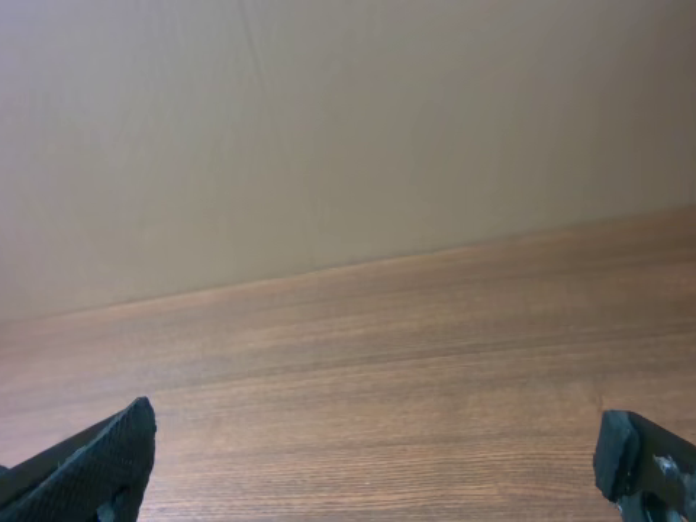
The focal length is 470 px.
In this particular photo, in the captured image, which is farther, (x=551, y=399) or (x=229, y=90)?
(x=229, y=90)

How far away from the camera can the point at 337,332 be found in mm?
502

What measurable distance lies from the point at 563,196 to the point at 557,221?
3.3 centimetres

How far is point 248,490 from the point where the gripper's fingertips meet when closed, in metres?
0.288

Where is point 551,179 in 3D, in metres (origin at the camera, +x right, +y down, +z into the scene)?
(0.250, -0.101, 0.558)

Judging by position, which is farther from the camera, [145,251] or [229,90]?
[145,251]

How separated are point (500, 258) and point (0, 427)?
0.576 m

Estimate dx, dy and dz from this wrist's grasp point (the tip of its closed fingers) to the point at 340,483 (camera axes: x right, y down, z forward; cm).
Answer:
(-1.2, 11.8, 22.8)

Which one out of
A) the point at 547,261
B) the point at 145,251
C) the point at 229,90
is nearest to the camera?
the point at 547,261

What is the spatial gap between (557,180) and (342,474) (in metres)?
0.426

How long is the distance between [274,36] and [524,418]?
48.0cm

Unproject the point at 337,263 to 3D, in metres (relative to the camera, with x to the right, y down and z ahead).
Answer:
(-0.014, 0.003, 0.664)

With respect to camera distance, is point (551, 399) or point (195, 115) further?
point (195, 115)

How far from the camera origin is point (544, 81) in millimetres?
512

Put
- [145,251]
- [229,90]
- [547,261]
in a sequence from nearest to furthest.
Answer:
[547,261], [229,90], [145,251]

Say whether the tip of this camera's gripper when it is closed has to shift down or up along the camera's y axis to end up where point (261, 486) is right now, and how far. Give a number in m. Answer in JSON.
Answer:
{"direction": "down", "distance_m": 0.127}

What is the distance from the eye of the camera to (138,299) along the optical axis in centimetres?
75.5

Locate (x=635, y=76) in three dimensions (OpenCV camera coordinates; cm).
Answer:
(31.8, -20.4, 49.2)

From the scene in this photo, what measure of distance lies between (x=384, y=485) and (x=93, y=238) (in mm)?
601

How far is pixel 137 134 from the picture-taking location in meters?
0.634

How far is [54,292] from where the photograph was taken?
779 mm

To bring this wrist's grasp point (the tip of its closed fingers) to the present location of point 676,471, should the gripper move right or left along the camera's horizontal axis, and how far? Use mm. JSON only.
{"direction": "right", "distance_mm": 45}

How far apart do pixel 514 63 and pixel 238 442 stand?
0.475 meters

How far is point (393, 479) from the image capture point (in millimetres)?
312

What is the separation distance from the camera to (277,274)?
0.691 m

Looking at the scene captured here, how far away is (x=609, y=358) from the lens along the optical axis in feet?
1.157

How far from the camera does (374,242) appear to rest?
0.641 metres
